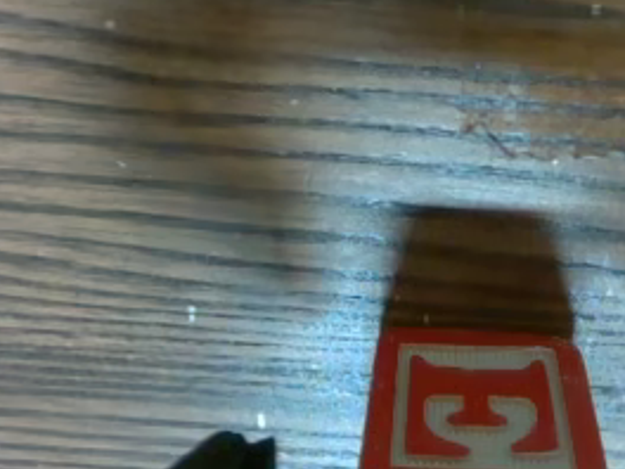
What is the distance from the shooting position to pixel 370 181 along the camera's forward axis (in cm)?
10.2

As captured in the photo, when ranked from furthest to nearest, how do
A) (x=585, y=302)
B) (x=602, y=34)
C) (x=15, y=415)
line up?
(x=15, y=415) → (x=585, y=302) → (x=602, y=34)

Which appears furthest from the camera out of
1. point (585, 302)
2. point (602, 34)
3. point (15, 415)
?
point (15, 415)

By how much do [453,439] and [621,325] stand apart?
0.032 meters

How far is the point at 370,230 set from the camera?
0.107 meters

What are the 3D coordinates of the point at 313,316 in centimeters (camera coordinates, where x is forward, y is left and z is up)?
(11.6, -0.1, -1.2)

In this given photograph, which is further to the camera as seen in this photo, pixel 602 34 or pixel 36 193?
pixel 36 193

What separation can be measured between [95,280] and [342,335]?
0.036 meters

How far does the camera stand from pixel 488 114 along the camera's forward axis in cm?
9.4

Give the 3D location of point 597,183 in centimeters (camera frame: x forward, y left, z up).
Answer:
(9.7, -3.7, 0.7)

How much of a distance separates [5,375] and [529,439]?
0.273ft

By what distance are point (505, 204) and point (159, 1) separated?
0.164 ft

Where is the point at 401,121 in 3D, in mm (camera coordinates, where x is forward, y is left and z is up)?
(97, -11, 14)

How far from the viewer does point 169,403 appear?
0.426 ft

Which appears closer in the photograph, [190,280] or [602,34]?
[602,34]

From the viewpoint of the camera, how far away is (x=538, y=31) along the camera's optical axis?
0.288ft

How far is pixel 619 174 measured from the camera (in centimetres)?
9.5

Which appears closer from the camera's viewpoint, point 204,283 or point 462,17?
point 462,17

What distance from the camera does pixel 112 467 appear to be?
0.140 metres

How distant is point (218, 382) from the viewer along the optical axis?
126 mm

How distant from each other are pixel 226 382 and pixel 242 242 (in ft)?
0.087

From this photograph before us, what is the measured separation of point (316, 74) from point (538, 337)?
0.163 ft

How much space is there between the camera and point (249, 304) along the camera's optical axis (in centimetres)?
11.7
